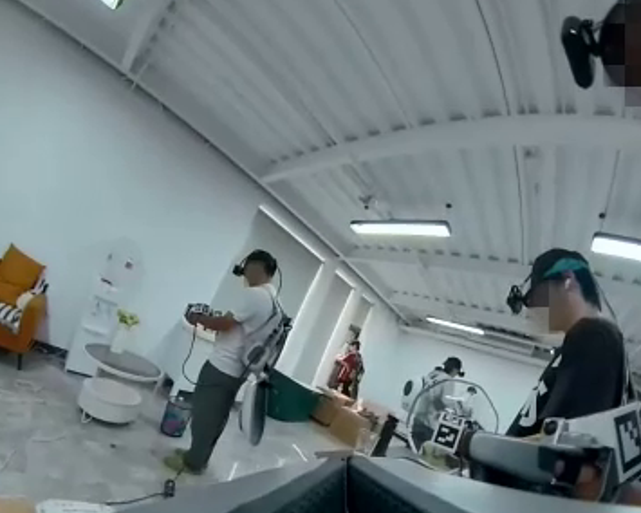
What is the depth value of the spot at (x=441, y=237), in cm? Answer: 319.8 cm
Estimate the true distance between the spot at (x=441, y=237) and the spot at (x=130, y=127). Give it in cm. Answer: 358.8 cm
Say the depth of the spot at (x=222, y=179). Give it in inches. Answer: 128.3 in
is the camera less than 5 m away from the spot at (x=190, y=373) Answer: yes
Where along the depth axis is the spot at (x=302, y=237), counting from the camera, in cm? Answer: 425.7 cm
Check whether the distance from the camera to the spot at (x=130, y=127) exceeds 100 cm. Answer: yes
